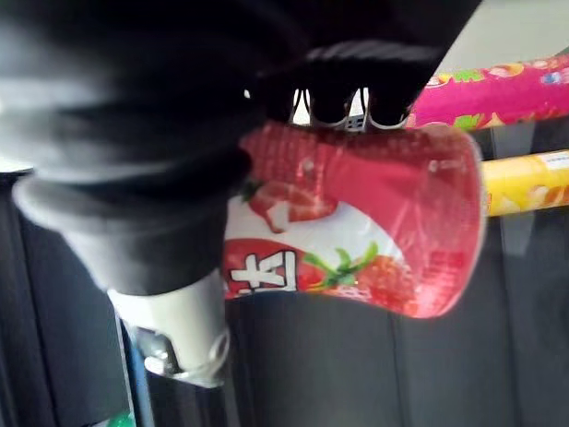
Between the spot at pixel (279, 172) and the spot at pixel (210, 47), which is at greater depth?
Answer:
spot at pixel (279, 172)
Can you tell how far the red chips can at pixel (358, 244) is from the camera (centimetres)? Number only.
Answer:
8.7
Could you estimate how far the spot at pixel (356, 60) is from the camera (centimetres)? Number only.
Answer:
7.7
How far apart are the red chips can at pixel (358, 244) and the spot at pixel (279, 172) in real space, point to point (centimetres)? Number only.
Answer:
3.3
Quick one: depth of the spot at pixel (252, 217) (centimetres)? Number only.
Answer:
8.6
